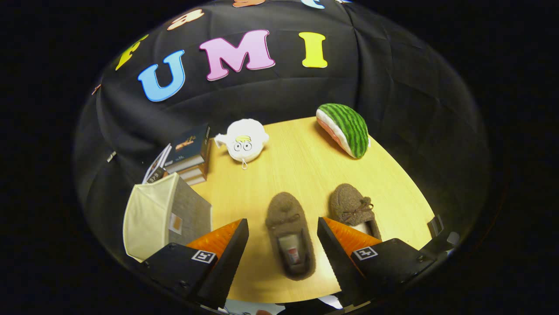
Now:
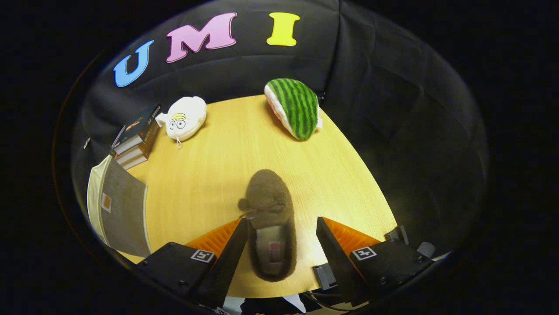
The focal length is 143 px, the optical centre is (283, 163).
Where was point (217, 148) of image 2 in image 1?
[286, 167]
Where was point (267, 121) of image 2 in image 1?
[323, 142]
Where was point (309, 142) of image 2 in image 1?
[363, 159]
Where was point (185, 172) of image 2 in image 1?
[259, 191]
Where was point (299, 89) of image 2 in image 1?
[351, 114]
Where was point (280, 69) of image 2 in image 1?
[318, 91]
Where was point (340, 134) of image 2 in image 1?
[384, 150]
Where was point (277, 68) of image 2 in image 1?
[316, 90]
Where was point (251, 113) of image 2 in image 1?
[307, 135]
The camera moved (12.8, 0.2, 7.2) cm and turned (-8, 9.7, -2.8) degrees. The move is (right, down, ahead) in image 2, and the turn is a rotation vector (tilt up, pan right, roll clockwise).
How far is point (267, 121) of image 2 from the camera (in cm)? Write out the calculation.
In image 1: (323, 142)
Lens distortion: too large to triangulate
Depth by eye ≈ 47.9 cm
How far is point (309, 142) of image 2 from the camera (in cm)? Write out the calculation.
In image 1: (363, 159)
Lens distortion: too large to triangulate
Depth by eye ≈ 41.0 cm
